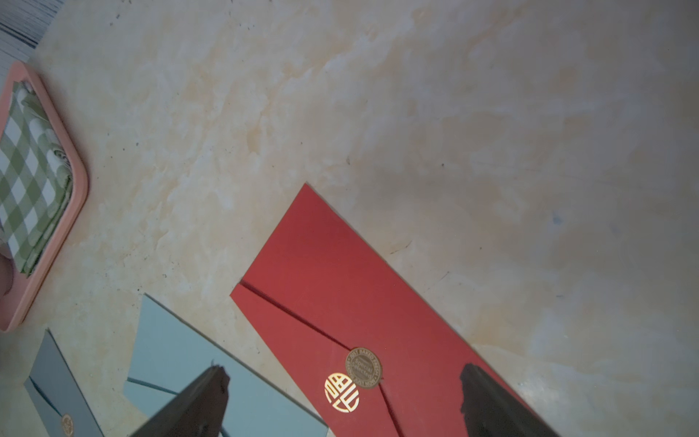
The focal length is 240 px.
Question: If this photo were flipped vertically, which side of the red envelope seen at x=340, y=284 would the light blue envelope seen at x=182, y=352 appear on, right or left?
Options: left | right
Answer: left

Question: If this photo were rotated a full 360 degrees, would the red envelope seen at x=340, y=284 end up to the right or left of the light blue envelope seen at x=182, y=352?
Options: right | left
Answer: right

